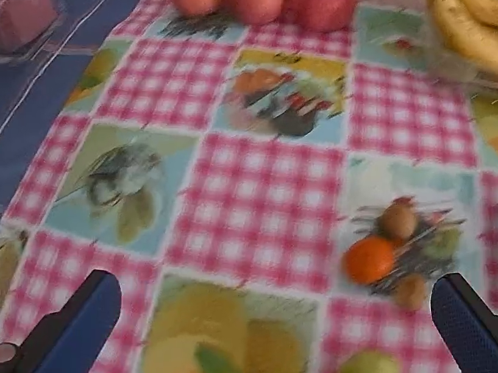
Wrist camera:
**For my lab report, what is the width of the tangerine at <369, 261> in millimeters?**
36 millimetres

**How far off is the tangerine at <369, 261> from whoever took this picture in millimeters?**
232 millimetres

